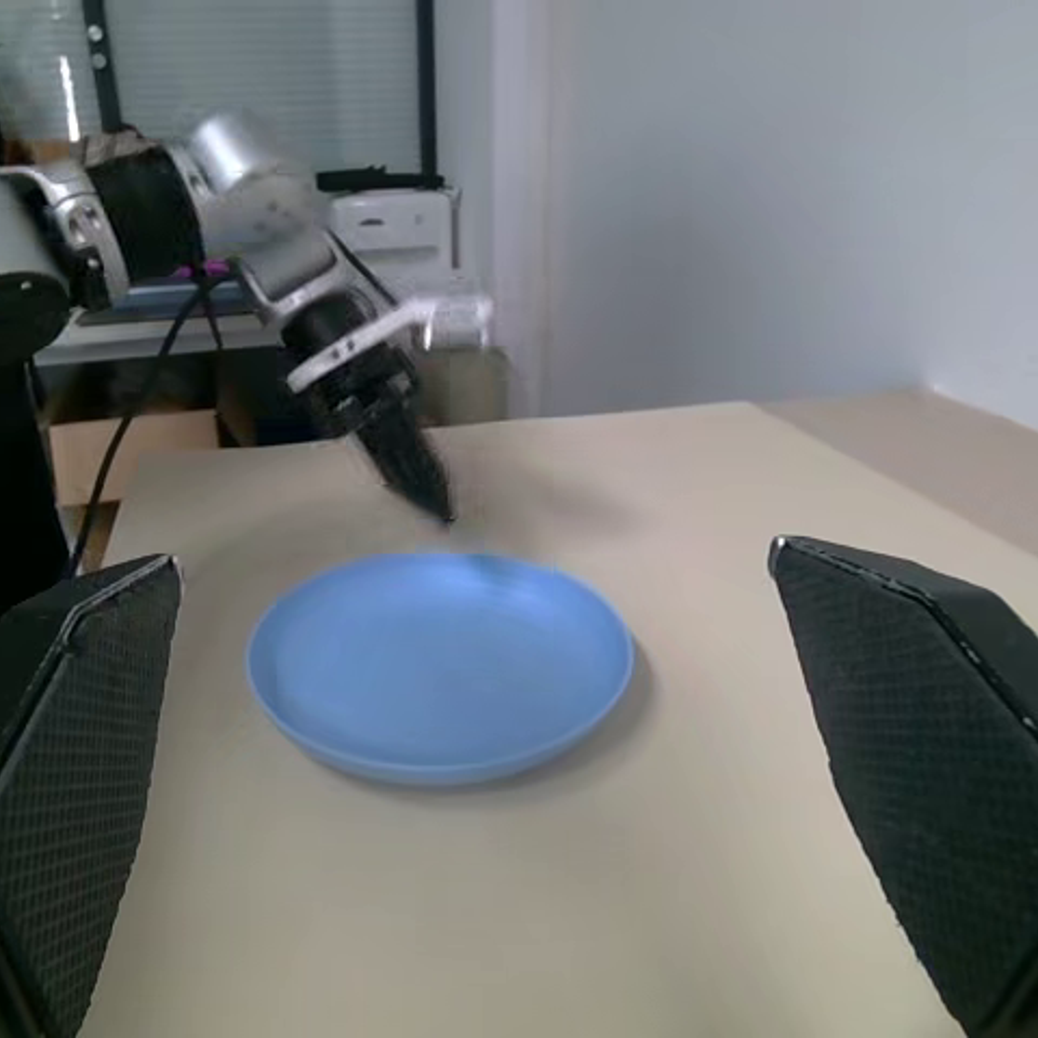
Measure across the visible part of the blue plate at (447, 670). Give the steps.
Real size ≈ 16.7 cm
Edges: (249, 670), (630, 670)
Size in the image = 630 - 249 = 381 px
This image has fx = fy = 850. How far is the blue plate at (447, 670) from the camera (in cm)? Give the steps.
Depth = focal length × real size / size in the image = 850 × 16.7 / 381 = 37.3 cm
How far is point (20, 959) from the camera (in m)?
0.062
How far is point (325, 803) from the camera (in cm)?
31.5
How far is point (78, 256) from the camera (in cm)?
38.9
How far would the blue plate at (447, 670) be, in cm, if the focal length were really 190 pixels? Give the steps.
Depth = focal length × real size / size in the image = 190 × 16.7 / 381 = 8.3 cm
